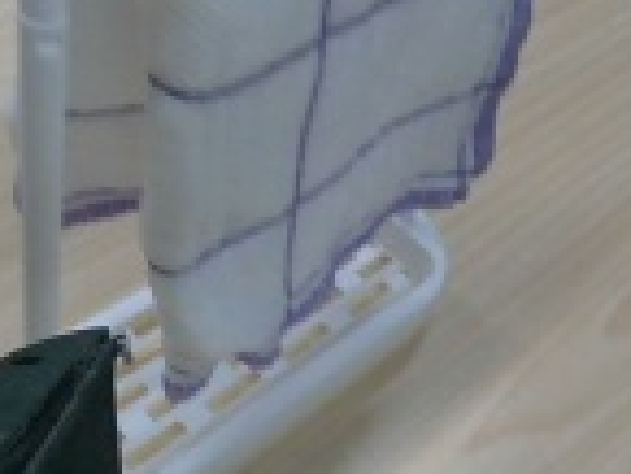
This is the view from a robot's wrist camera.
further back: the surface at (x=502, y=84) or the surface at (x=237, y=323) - the surface at (x=502, y=84)
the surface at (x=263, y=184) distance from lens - 19.9 cm
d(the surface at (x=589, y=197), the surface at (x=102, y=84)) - 28.8 cm
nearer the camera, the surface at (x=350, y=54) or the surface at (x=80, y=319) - the surface at (x=350, y=54)
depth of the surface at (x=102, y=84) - 17.5 cm
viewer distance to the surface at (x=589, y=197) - 41.5 cm
